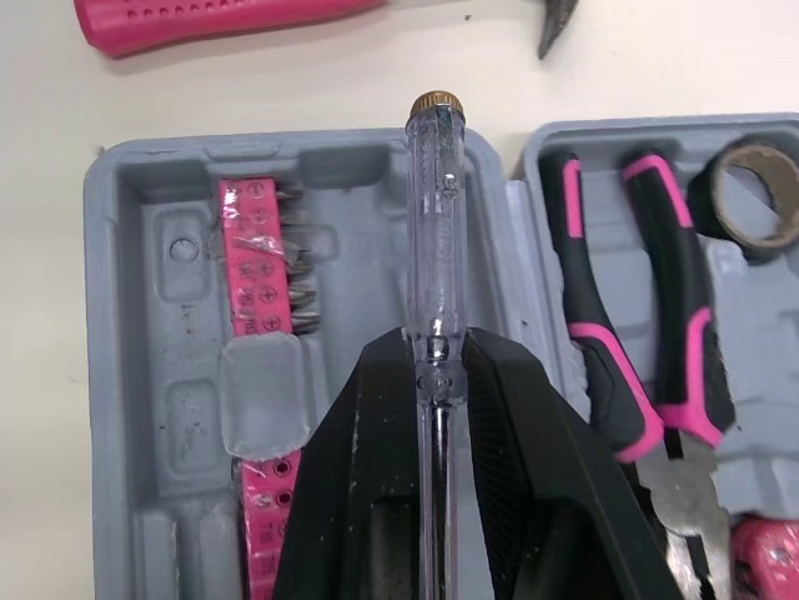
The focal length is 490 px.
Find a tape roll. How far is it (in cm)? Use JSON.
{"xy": [772, 165], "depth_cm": 17.5}
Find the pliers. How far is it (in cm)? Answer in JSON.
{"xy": [669, 434], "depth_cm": 14.9}
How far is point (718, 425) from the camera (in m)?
0.15
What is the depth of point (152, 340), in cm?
13.6
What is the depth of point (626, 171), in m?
0.17
